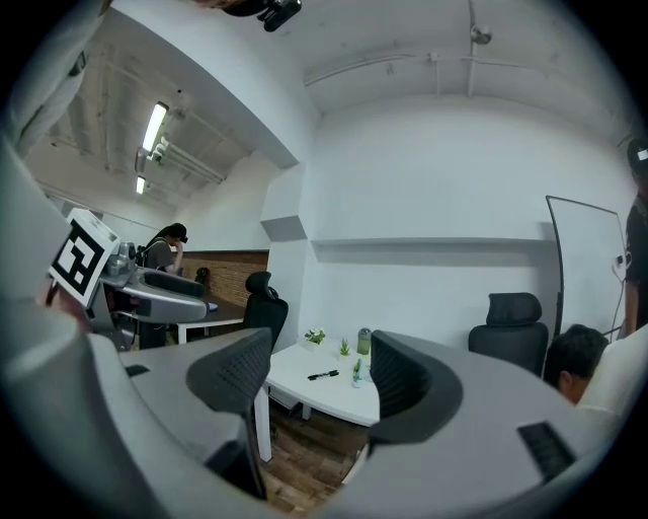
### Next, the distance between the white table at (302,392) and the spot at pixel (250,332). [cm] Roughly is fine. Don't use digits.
Fifty-seven centimetres.

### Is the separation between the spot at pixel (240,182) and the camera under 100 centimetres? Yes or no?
No.

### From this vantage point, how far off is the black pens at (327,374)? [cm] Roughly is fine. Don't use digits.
Fifty-seven centimetres.

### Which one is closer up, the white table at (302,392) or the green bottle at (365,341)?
The white table.

